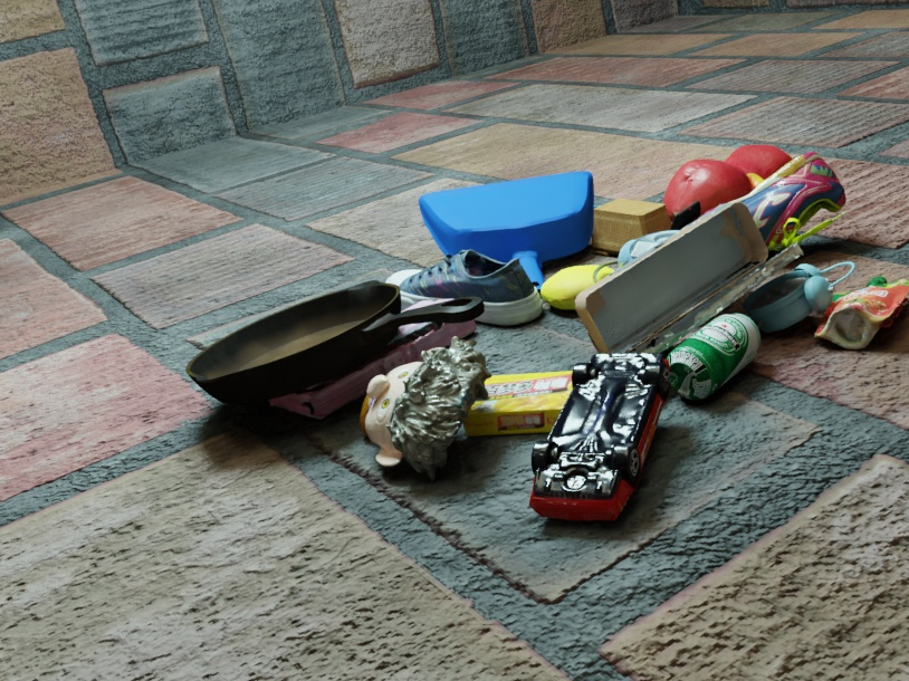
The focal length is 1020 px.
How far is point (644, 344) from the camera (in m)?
1.05
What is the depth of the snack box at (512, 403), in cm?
94.8
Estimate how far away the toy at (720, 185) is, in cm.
139.2
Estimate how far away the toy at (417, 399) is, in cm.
92.3
